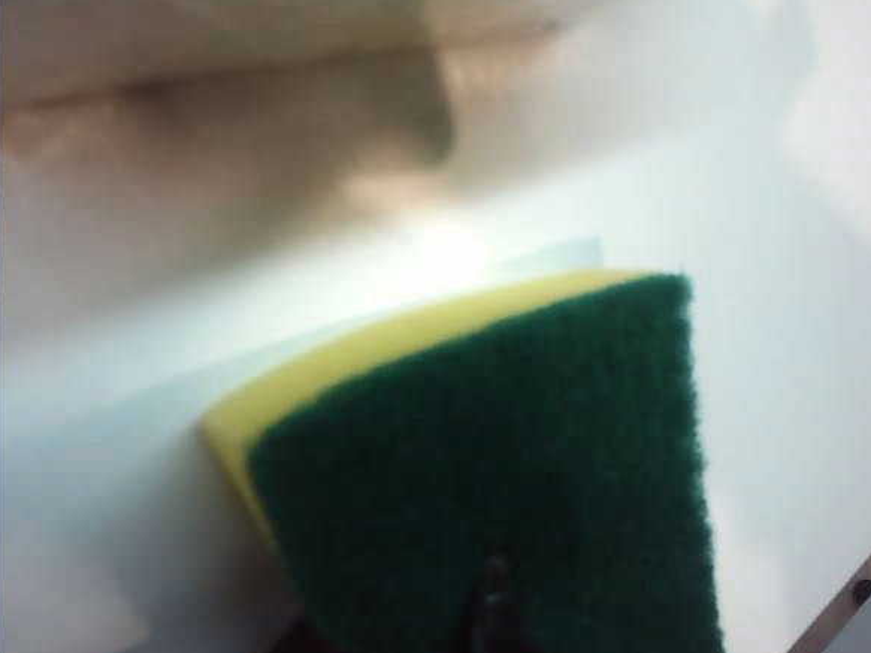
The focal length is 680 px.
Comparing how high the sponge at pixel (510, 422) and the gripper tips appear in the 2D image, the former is higher.
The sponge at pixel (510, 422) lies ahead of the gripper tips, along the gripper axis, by 1.1 centimetres.
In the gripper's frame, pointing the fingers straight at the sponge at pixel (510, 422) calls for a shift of 1.3 centimetres to the right and 2.1 centimetres up.
